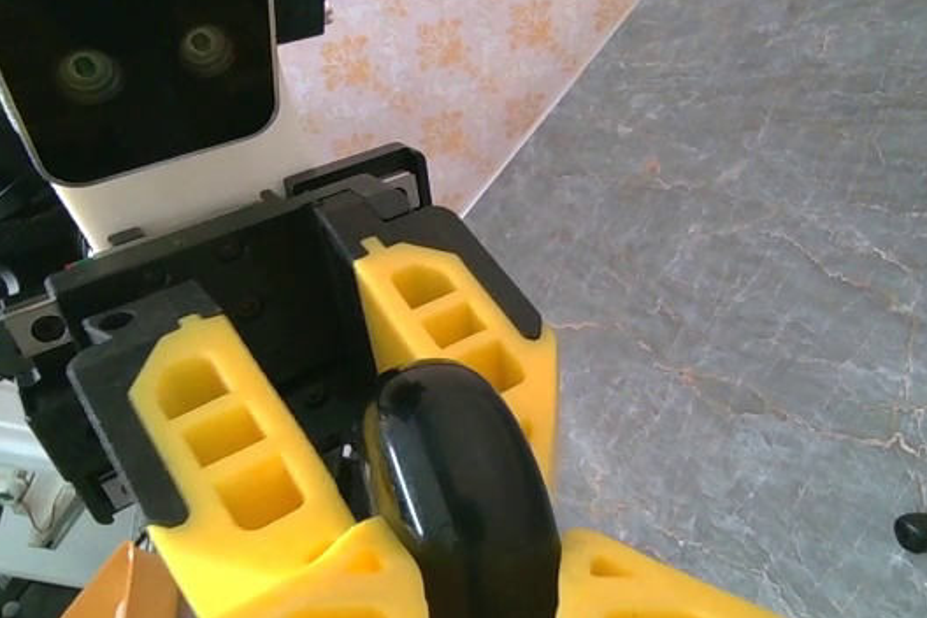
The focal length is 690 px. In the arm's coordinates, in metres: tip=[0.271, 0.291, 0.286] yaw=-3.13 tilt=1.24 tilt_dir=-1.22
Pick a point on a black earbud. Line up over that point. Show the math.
Black earbud: at (919, 527)
Where the gripper would land: (501, 568)
Offset right in the image ≈ -0.006 m, ignoring height (the point only appears right of the landing spot because of the viewpoint)
Offset up in the image ≈ 0.072 m
Image right, in the arm's axes = (cos(yaw), sin(yaw)) = (cos(-3.13), sin(-3.13)) = (-1.000, -0.012)
Image up, in the arm's axes = (-sin(yaw), cos(yaw)) = (0.012, -1.000)
Move = offset right * image right + offset up * image up = -0.006 * (-1.000, -0.012) + 0.072 * (0.012, -1.000) = (0.007, -0.072) m
Goal = tip + move = (0.271, 0.291) + (0.007, -0.072) = (0.278, 0.219) m
Length of the move = sqrt(0.007^2 + (-0.072)^2) = 0.072 m
Lined up before moving (within 0.02 m)? 0.072 >= 0.02, so no
